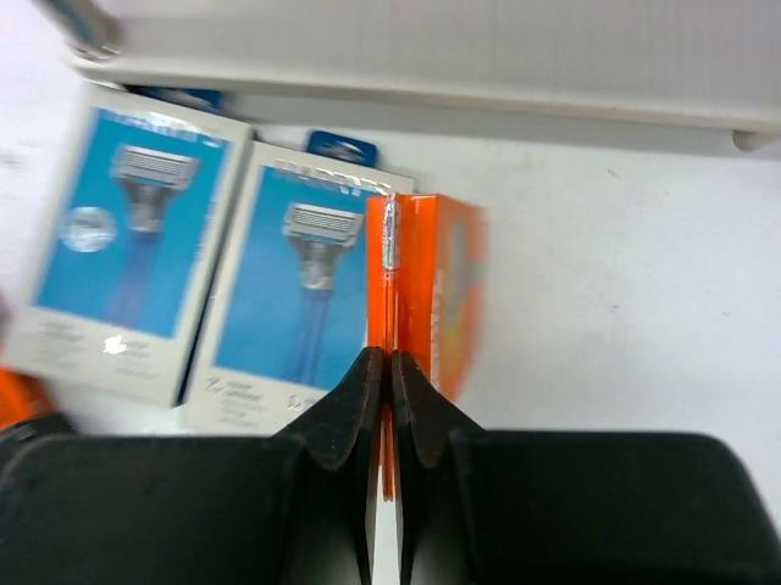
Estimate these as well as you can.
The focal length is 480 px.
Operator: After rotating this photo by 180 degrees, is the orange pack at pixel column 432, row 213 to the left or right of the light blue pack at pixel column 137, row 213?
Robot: left
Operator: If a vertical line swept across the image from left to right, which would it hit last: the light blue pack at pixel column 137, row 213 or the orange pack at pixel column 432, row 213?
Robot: the orange pack
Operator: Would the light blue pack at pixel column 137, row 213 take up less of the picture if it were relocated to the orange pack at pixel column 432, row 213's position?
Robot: no
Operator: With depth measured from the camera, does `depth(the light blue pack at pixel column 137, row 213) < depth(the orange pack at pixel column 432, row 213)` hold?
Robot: no
